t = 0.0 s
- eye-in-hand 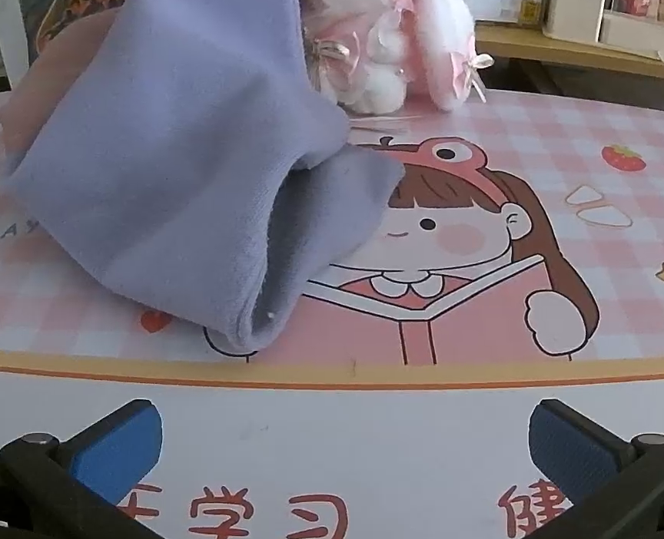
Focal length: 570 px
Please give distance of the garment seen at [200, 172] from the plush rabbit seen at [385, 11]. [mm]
212
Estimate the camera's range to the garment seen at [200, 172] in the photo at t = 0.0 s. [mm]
269
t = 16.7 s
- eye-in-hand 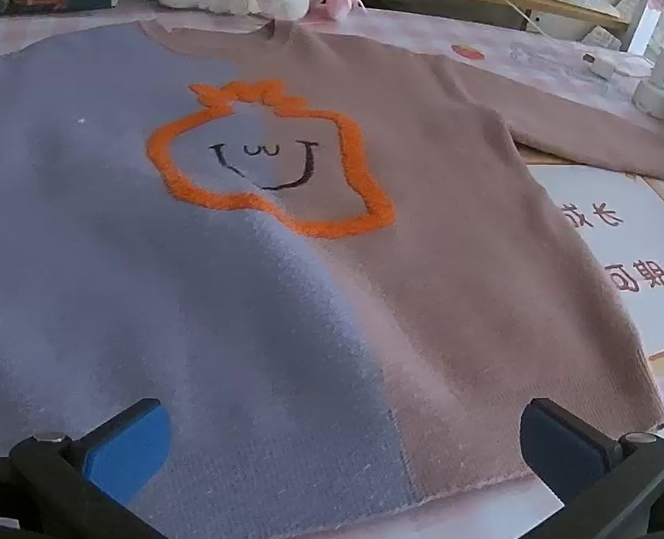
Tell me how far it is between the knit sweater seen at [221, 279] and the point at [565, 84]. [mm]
500
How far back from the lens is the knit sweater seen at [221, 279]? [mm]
255
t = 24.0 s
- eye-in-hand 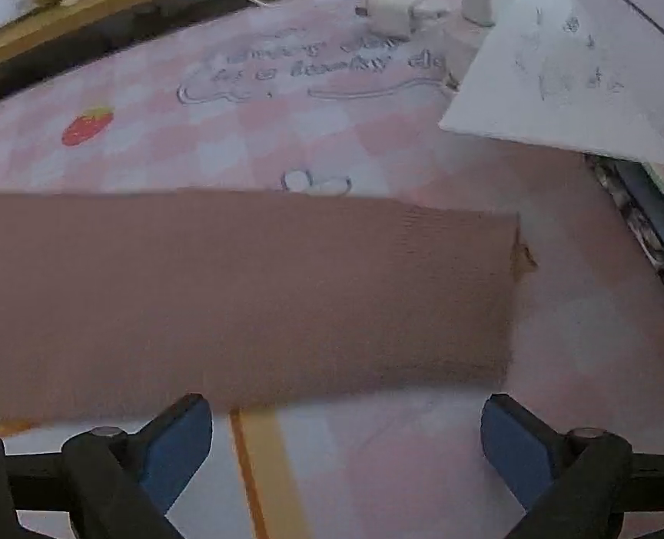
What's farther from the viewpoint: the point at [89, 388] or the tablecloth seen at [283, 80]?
tablecloth seen at [283, 80]
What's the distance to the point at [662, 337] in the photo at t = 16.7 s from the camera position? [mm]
312
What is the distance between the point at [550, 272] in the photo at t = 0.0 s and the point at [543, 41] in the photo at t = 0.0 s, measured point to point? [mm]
295
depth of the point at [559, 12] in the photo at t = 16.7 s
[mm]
716
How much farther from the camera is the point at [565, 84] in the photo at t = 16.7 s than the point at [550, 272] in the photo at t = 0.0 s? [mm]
279
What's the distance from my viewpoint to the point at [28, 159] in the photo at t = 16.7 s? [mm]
302
